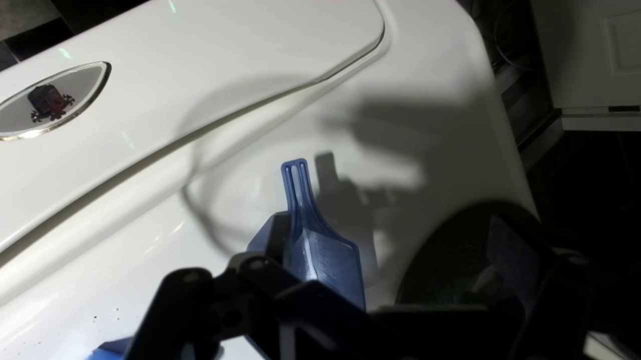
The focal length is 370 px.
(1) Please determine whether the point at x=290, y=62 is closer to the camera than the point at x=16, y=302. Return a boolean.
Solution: false
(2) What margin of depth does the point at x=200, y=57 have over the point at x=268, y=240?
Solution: Estimated 5.8 inches.
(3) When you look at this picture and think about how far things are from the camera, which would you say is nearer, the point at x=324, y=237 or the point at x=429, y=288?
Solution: It's the point at x=324, y=237.
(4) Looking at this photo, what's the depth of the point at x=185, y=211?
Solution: Looks like 10.3 inches.
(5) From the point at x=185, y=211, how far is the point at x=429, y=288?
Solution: It's about 9.5 inches.
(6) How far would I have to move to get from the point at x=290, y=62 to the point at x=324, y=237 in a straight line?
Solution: It's about 6.2 inches.
